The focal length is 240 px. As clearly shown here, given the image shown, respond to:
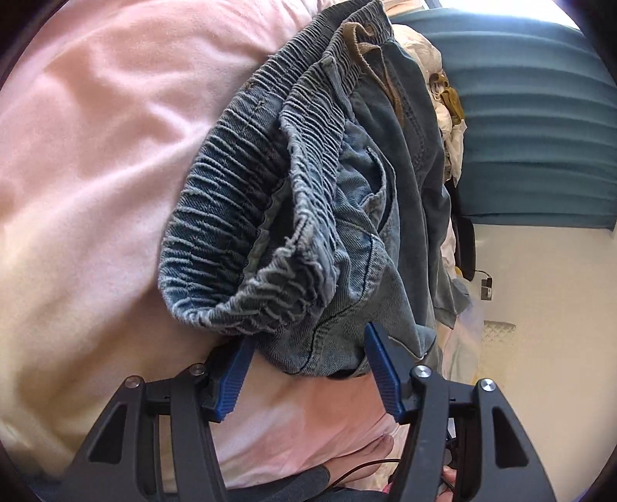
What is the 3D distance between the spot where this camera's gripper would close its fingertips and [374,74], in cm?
19.9

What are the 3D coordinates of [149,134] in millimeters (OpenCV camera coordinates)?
(-59, -48, 63)

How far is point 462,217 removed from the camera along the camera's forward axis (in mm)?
1704

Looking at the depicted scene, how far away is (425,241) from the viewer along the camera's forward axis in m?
0.23

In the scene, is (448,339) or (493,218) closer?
(448,339)

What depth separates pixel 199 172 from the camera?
0.08m

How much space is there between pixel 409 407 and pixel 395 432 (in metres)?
0.46

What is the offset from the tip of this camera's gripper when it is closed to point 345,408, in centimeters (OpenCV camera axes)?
(3.7, 10.9, 7.3)

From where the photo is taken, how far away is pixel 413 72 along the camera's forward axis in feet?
0.56

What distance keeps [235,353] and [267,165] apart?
0.256 ft

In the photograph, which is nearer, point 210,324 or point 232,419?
point 210,324

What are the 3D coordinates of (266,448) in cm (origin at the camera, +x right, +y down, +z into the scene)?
(-2.9, 12.7, 12.5)

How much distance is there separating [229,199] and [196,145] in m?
0.03

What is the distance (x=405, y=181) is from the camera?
189mm

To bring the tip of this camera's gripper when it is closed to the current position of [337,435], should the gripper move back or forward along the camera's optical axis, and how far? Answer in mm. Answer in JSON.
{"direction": "forward", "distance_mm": 71}

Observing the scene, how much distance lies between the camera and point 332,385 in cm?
17.9

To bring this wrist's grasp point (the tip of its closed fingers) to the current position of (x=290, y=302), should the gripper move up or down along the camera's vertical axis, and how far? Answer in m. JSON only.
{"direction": "up", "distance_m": 0.022}

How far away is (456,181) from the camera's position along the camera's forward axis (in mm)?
1017

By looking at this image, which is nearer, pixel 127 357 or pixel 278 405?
pixel 127 357

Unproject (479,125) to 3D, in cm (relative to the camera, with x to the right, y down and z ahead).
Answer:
(109.8, -88.7, 102.7)

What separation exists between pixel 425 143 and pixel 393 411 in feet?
0.87

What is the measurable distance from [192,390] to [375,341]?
7.6cm

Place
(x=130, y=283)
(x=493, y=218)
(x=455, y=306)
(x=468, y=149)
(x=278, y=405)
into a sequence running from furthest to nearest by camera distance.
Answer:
(x=493, y=218)
(x=468, y=149)
(x=455, y=306)
(x=278, y=405)
(x=130, y=283)

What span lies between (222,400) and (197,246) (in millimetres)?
55

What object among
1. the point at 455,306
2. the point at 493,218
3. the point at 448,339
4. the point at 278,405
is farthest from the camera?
the point at 493,218

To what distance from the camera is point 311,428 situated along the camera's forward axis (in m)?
0.16

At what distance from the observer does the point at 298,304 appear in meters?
0.08
